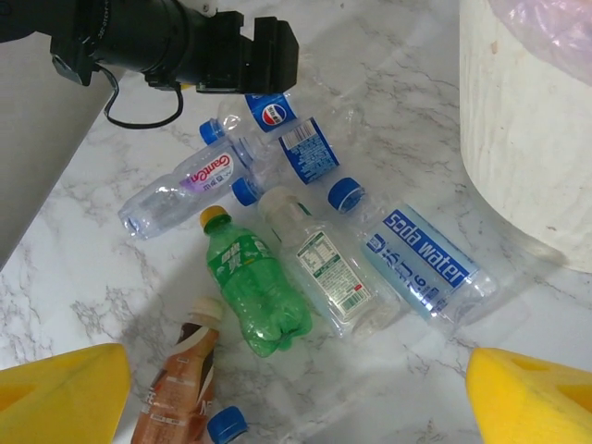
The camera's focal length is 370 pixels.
**Question:** Which side should I shove the orange-brown labelled bottle @ (180, 379) from, left or right, so it slides out of the frame across the more distant side edge?
**Answer:** left

**Question:** Suppose the picture were reflected as in a mirror. Where would the gripper sit relative to the orange-brown labelled bottle @ (180, 379), right or left?
**Answer:** left

**Question:** Scanning this photo from top to bottom, which do you reach first, the orange-brown labelled bottle @ (180, 379) or the green soda bottle @ (250, 296)?
**Answer:** the green soda bottle

